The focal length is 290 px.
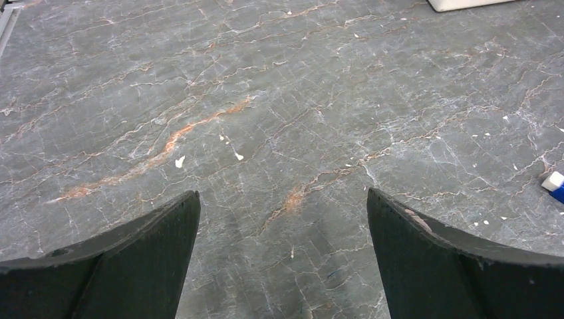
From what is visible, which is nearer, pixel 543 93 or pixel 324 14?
pixel 543 93

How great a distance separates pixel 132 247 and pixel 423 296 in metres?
0.090

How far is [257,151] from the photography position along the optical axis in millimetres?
230

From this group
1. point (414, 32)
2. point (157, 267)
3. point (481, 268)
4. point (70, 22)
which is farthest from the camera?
point (70, 22)

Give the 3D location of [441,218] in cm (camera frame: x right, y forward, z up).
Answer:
(10.9, 20.0, -4.1)

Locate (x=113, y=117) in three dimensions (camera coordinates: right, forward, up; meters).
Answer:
(-0.152, 0.251, 0.037)

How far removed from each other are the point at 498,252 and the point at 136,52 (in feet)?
1.081

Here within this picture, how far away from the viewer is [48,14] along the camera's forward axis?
32.6cm

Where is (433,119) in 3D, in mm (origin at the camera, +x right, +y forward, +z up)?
(124, 241, 35)

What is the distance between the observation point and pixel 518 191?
0.208m

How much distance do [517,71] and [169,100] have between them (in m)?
0.322

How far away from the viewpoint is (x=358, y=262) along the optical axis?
18.8cm

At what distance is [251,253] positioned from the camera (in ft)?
0.631

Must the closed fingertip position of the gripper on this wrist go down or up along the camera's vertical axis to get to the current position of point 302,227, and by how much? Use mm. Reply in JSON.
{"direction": "down", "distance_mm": 28}

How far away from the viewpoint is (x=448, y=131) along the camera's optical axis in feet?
0.770

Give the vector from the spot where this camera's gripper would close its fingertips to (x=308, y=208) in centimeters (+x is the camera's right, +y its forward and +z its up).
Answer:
(1.8, 5.7, -1.6)

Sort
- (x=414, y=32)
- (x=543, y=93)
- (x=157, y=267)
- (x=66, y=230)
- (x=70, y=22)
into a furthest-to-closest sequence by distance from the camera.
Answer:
1. (x=70, y=22)
2. (x=414, y=32)
3. (x=543, y=93)
4. (x=66, y=230)
5. (x=157, y=267)

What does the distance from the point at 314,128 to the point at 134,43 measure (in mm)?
214

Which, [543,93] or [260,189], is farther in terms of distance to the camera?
[543,93]

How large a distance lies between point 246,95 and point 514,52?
263mm

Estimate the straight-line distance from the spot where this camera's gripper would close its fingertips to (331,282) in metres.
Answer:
0.074

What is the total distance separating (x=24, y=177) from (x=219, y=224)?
164 mm

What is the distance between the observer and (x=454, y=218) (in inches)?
7.85

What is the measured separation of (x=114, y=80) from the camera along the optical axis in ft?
0.897

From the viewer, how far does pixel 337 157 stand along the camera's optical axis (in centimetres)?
22.6

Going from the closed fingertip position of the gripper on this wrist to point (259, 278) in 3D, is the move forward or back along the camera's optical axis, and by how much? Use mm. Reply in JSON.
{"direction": "forward", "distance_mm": 35}
